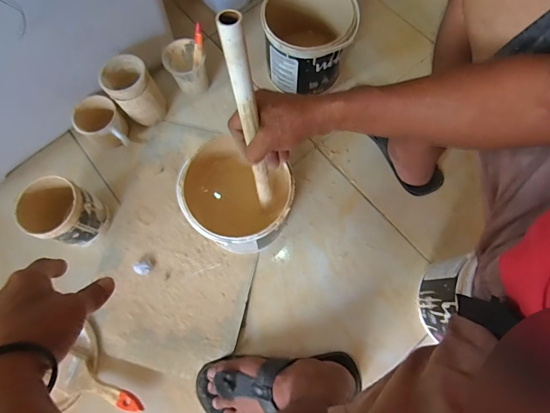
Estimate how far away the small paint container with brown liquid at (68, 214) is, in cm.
69.2
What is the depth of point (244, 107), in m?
0.45
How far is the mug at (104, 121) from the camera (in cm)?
78.8
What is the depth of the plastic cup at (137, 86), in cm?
76.6
